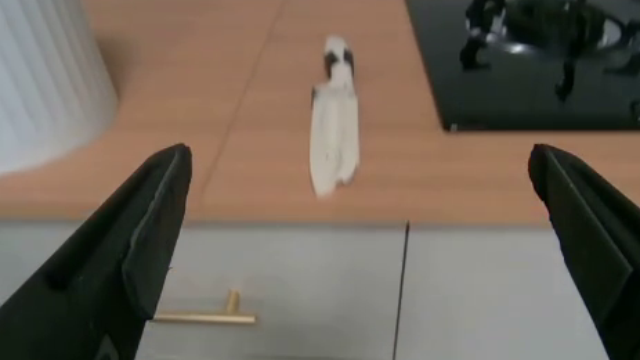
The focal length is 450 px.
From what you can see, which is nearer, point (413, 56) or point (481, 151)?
point (481, 151)

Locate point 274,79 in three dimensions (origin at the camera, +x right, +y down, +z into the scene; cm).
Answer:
(-4.8, -10.7, 47.8)

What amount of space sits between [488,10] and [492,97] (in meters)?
0.21

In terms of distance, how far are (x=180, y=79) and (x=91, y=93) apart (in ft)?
0.33

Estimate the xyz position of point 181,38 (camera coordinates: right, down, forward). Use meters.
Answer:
(-0.176, -0.181, 0.574)

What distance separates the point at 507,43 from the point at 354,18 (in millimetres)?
202

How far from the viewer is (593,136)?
386 millimetres

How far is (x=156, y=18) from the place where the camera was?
2.050 feet

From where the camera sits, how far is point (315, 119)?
40.1 cm

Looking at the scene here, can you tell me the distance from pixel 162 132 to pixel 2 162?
128 millimetres

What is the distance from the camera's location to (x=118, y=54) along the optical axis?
0.54m

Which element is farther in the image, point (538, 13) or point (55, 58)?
point (538, 13)

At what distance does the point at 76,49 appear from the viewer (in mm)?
383

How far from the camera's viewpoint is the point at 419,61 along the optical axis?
19.65 inches

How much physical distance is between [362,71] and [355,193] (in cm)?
18.9

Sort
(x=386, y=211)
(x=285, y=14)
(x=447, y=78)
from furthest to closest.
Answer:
(x=285, y=14)
(x=447, y=78)
(x=386, y=211)

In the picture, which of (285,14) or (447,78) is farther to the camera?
(285,14)

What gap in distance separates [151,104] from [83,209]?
0.446ft

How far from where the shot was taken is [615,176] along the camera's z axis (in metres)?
0.35

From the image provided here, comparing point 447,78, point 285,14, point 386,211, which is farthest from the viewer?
point 285,14

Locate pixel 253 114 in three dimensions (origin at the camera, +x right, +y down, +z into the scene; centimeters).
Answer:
(-6.3, -6.3, 43.0)

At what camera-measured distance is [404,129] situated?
40.2 cm

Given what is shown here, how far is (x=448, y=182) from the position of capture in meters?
0.35
